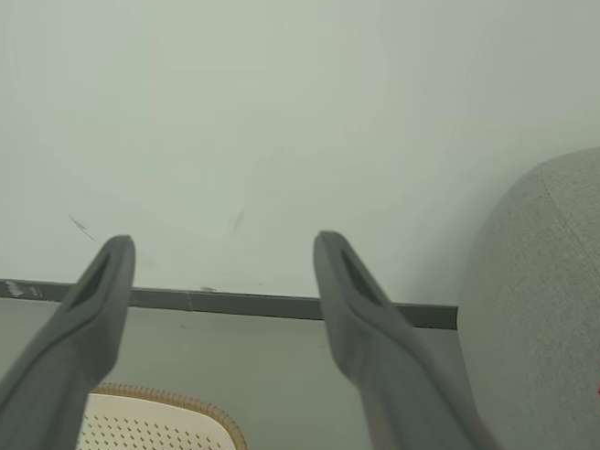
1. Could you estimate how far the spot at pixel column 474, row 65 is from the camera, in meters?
0.48 m.
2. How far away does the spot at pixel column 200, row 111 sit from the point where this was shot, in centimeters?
53 cm.
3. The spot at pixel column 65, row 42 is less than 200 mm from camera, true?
No.
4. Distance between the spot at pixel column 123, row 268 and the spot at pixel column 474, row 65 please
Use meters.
0.47 m.
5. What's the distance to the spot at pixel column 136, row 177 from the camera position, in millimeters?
595 mm.
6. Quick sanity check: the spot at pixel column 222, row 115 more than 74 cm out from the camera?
No.
